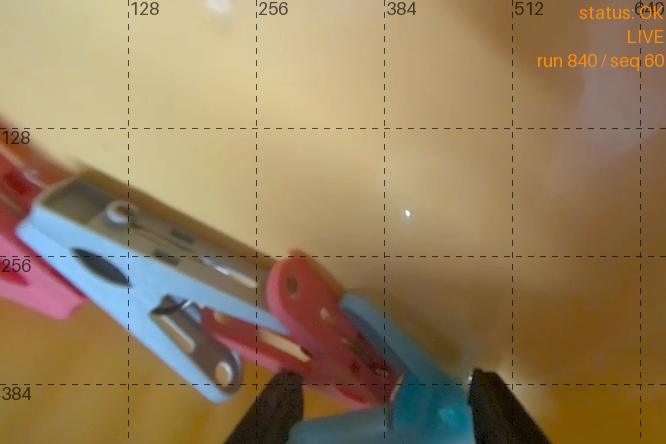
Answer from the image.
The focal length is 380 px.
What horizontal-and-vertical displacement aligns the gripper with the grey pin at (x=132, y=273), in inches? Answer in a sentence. Slide 2.1 inches left and 1.4 inches up.
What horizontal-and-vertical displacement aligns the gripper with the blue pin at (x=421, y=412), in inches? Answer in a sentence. It needs 0.3 inches right and 0.0 inches down.
